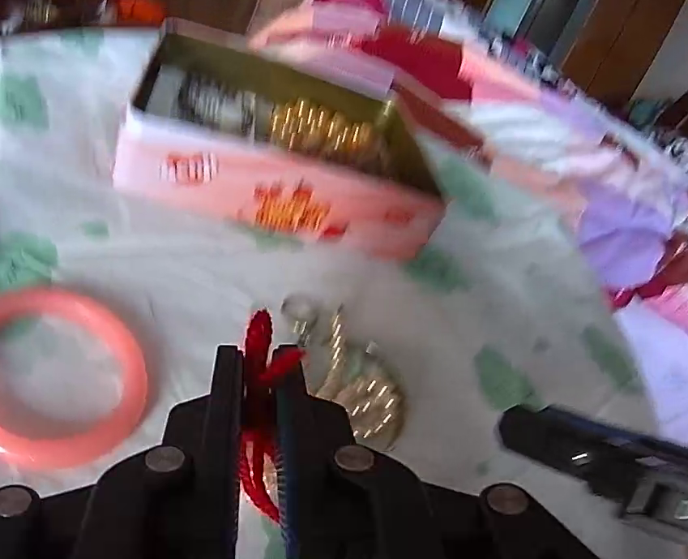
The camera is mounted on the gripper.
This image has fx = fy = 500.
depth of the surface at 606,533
22.7 centimeters.

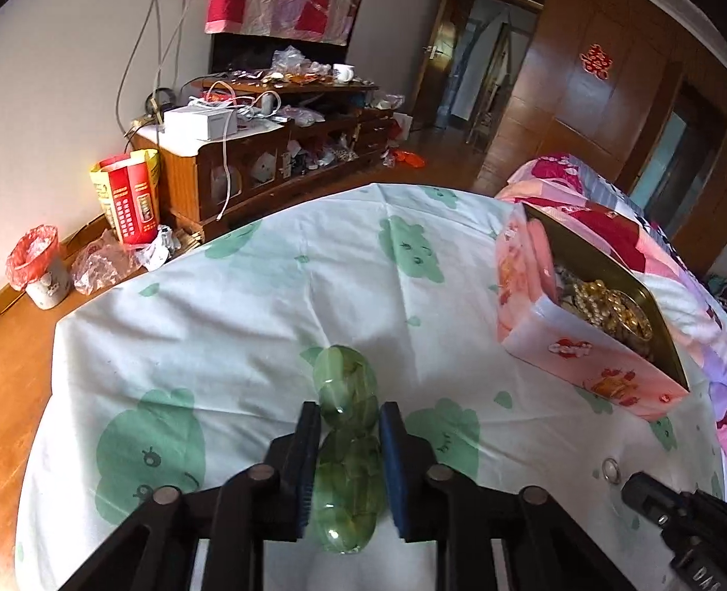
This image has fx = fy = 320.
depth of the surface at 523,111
235.0 centimeters.

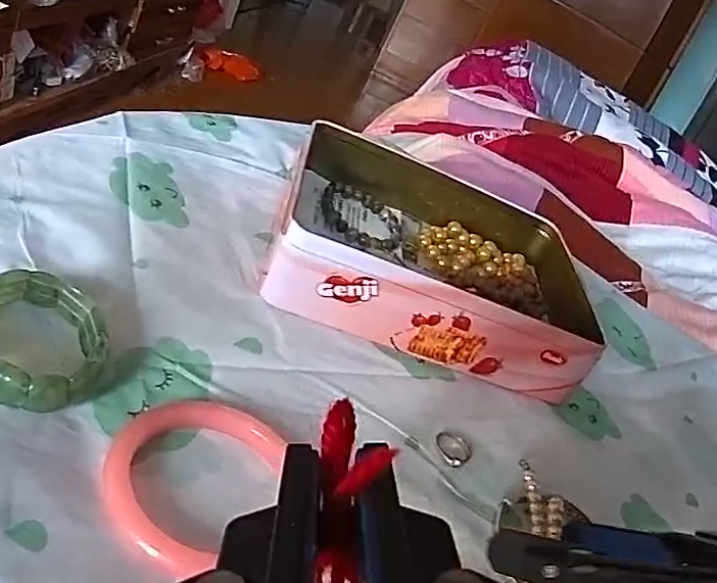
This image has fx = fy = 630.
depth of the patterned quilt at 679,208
94.0 centimeters.

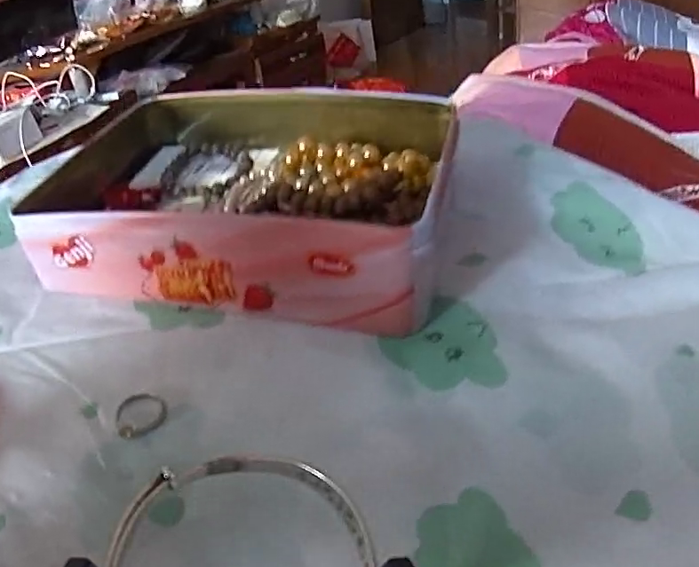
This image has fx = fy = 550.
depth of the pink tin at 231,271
22.0 centimeters.

